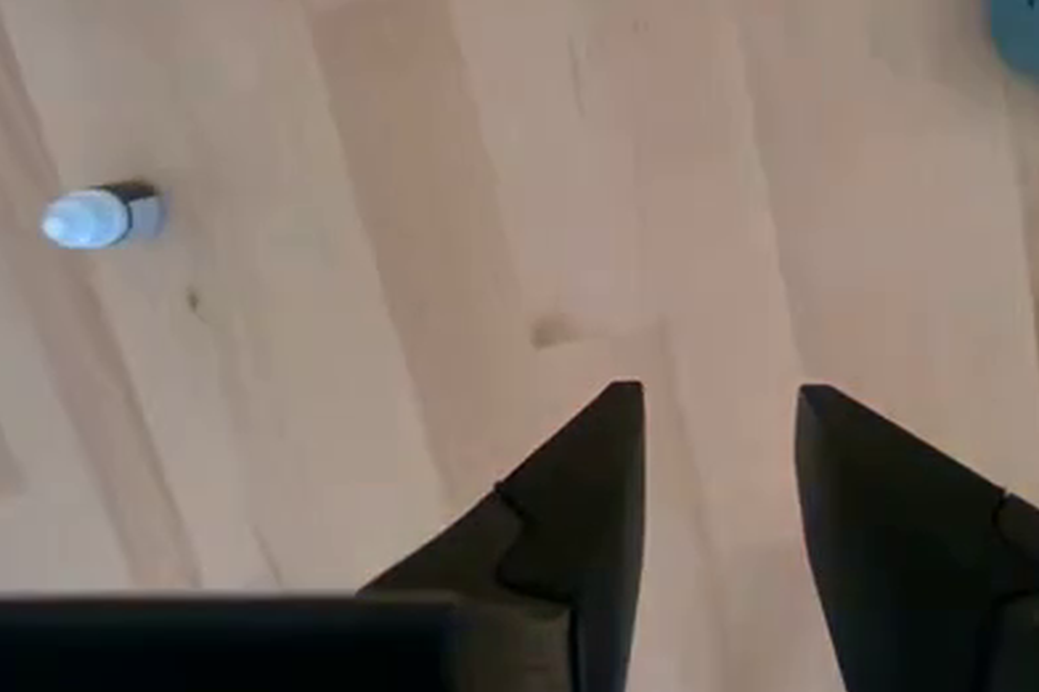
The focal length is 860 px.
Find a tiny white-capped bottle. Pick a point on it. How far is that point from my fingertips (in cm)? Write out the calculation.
Where the fingertips would meet: pixel (733, 423), depth ≈ 10.9 cm
Tiny white-capped bottle: pixel (107, 216), depth ≈ 25.9 cm
Ahead = object depth - fingertip depth = 25.9 - 10.9 = 15.0 cm
Right of the fingertips ≈ -17.4 cm
Down from the fingertips ≈ -3.7 cm
Distance = √(ahead² + right² + down²) = √(15.0² + (-17.4)² + (-3.7)²) = 23.3 cm
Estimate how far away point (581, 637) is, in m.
0.060
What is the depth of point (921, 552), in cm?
6.9
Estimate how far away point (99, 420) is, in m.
0.304
